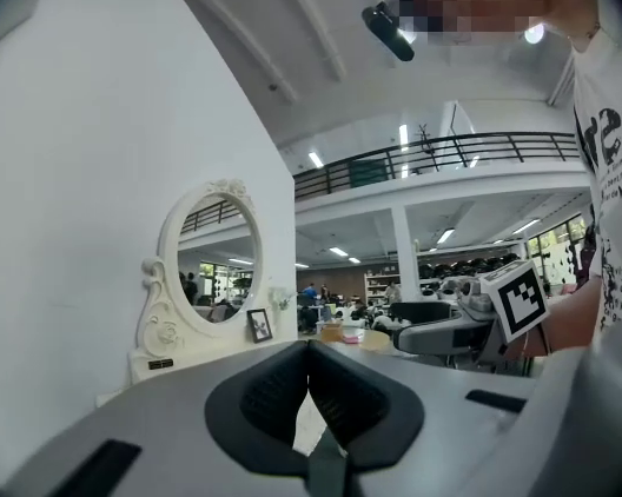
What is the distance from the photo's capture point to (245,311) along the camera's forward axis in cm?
85.5

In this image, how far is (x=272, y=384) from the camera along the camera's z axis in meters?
0.069

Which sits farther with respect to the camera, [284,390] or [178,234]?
[178,234]

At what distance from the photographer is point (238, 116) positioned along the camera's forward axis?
3.036 ft

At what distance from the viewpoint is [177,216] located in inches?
21.78

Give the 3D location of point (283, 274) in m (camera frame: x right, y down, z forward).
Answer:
(-0.200, 0.191, 1.261)

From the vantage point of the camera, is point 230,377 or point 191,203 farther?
point 191,203

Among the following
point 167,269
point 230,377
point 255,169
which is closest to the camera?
point 230,377

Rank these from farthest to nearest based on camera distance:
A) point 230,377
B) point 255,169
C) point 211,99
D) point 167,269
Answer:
1. point 255,169
2. point 211,99
3. point 167,269
4. point 230,377

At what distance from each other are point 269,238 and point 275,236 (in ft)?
0.267

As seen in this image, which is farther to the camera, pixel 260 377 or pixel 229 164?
pixel 229 164

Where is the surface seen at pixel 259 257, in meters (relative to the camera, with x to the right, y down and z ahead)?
(-0.298, 0.051, 1.009)

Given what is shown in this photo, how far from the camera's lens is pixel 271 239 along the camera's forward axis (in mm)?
1159

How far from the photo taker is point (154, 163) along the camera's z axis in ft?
1.640

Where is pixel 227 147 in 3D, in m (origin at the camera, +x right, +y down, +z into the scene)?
(-0.443, -0.547, 0.837)

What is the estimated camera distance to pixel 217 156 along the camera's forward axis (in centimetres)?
76.9

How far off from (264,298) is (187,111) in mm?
1059

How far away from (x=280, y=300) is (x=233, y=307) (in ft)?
1.285

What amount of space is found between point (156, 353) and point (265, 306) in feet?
2.098

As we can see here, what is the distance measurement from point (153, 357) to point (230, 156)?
96.9 cm

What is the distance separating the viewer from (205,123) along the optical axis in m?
0.701

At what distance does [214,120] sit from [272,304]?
1115mm

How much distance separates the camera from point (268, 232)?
1.125 metres
